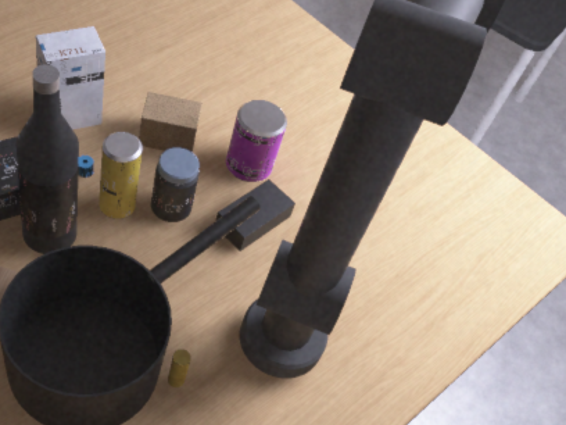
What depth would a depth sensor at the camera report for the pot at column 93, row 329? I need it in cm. 100.6 cm.
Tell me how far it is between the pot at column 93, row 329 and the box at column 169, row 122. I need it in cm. 34.1 cm.
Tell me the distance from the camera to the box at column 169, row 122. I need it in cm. 117.5 cm.
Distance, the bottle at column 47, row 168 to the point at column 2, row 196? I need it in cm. 15.7 cm.
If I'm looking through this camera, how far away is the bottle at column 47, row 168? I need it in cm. 92.2 cm.
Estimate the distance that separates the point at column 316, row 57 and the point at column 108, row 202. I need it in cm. 52.3 cm.
